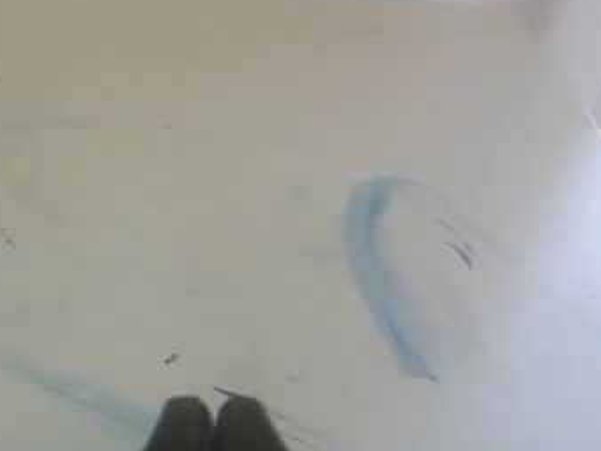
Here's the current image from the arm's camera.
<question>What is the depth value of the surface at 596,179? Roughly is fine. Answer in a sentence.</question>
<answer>The camera depth at the surface at 596,179 is 548 mm.</answer>
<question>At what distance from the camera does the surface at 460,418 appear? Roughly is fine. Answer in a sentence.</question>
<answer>The camera is separated from the surface at 460,418 by 361 mm.</answer>
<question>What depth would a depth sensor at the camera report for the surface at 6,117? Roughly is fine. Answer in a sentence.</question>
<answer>The surface at 6,117 lies at roughly 485 mm from the camera.</answer>
